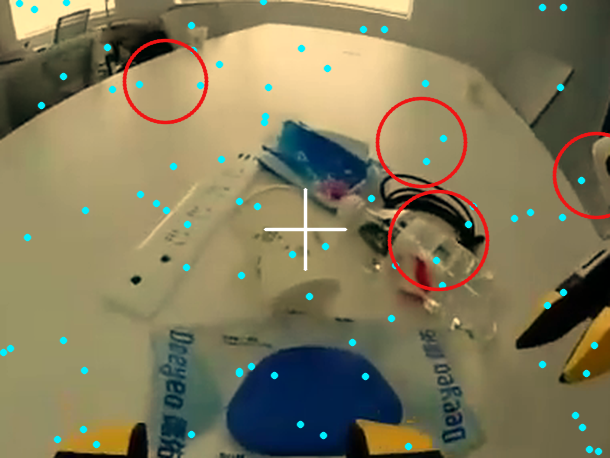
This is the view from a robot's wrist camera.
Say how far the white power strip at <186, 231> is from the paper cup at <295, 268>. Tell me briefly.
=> Around 153 mm.
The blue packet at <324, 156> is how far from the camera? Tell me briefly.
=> Close to 384 mm.
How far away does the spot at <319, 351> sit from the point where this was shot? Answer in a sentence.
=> It's roughly 220 mm from the lens.
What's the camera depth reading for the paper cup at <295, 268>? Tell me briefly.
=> Approximately 227 mm.
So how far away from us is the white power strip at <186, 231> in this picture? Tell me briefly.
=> Depth: 328 mm.
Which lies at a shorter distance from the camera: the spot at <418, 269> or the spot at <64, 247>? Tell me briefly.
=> Should be the spot at <418, 269>.
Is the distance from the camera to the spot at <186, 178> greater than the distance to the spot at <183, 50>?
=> No
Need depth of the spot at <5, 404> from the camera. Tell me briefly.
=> Depth: 163 mm.
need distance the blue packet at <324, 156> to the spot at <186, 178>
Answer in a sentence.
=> That's roughly 169 mm.
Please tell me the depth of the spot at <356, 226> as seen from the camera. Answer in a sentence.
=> The spot at <356, 226> sits about 314 mm away.
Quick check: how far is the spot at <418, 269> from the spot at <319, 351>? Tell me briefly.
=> 101 mm
